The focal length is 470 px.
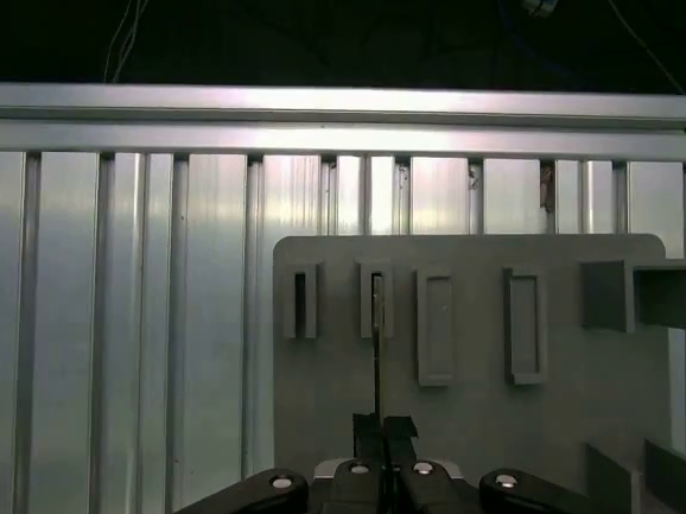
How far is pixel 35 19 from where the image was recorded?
3.621ft

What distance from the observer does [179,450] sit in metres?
0.249

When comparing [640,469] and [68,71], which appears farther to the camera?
[68,71]

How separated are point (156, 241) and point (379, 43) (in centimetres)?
99.0

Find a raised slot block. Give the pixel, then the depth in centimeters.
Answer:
[376,300], 23.0 centimeters

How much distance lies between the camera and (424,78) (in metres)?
1.090

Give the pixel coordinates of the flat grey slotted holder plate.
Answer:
(483,426)

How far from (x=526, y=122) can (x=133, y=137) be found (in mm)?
216

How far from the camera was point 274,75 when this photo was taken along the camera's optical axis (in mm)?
1090

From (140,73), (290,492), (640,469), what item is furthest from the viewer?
(140,73)

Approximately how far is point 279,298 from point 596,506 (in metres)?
0.175

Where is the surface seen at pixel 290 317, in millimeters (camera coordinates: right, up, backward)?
(-25, -29, -226)

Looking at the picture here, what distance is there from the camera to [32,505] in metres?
0.248

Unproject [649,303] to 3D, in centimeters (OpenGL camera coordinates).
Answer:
(15.9, -2.4, -23.9)

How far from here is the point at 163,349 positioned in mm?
251

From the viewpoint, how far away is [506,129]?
25.5 cm

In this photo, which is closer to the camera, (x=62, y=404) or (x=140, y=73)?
(x=62, y=404)

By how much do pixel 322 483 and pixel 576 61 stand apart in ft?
4.080

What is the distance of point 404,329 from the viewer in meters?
0.243
